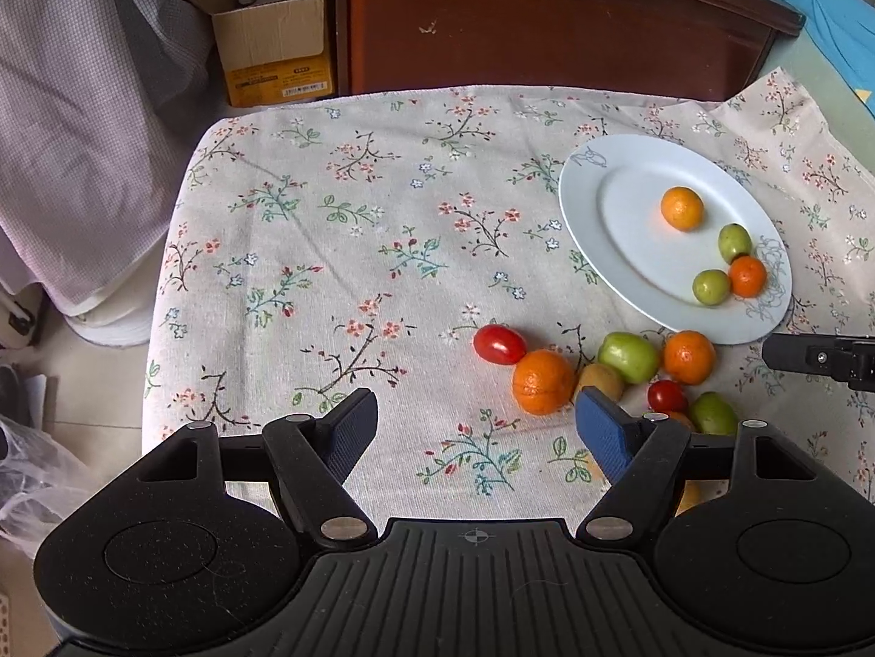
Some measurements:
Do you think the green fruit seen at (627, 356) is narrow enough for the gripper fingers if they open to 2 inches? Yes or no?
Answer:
Yes.
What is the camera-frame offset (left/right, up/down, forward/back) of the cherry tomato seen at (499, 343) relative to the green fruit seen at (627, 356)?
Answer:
Left by 2.7 inches, then up by 0.3 inches, then back by 0.1 inches.
